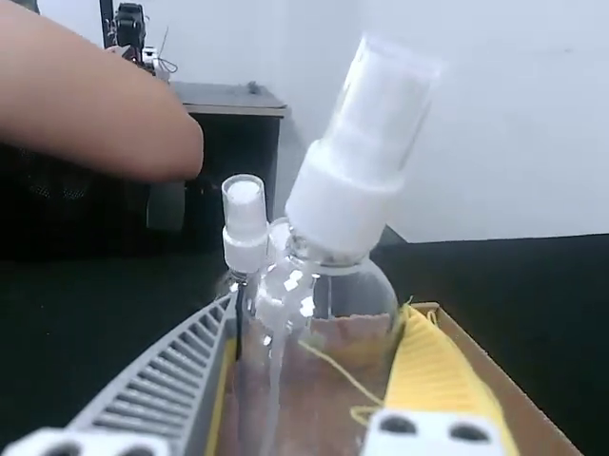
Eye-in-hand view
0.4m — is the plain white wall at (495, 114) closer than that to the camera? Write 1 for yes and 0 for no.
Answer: 0
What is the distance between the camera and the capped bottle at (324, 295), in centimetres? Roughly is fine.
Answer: ~10cm
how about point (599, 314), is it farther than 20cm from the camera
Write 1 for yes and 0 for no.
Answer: 1
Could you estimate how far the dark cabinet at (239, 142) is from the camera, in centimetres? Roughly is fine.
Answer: ~158cm
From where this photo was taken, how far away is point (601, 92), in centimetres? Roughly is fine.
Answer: ~68cm
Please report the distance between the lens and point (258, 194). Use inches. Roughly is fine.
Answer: ~7in
